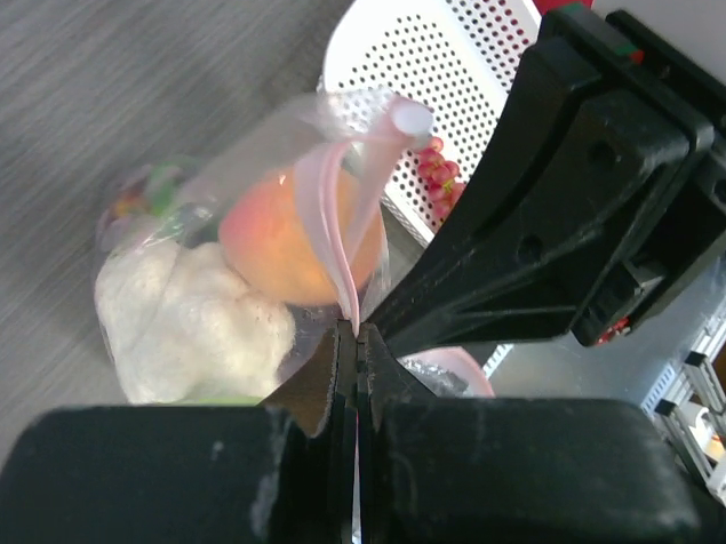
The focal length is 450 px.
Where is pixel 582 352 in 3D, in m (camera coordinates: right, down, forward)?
(0.336, 0.123, 0.682)

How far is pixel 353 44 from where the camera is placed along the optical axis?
17.14 inches

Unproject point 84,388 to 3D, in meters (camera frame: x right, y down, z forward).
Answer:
(-0.235, 0.098, 0.376)

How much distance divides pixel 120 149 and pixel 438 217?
0.318 metres

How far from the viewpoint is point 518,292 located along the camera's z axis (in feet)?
0.507

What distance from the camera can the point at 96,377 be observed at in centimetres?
37.9

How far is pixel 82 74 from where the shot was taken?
0.344m

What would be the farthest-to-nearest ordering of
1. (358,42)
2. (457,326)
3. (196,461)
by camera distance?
(358,42), (457,326), (196,461)

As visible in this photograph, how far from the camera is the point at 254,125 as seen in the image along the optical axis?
0.410 m

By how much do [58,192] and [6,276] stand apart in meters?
0.074

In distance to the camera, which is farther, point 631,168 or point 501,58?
point 501,58

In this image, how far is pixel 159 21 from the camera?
363mm

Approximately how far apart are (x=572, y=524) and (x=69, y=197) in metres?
0.412

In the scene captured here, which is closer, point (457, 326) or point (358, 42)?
point (457, 326)

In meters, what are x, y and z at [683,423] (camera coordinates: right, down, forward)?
(0.575, 0.272, 0.794)

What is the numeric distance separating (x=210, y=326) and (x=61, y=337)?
244 mm

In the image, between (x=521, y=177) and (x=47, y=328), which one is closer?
(x=521, y=177)

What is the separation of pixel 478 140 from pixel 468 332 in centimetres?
40.5

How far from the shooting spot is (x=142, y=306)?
0.667 feet

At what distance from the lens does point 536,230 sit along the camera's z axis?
122mm

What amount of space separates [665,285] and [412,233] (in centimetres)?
37.3

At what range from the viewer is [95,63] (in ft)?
1.139

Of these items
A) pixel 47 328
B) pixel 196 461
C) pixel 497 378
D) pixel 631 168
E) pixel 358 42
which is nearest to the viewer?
pixel 196 461
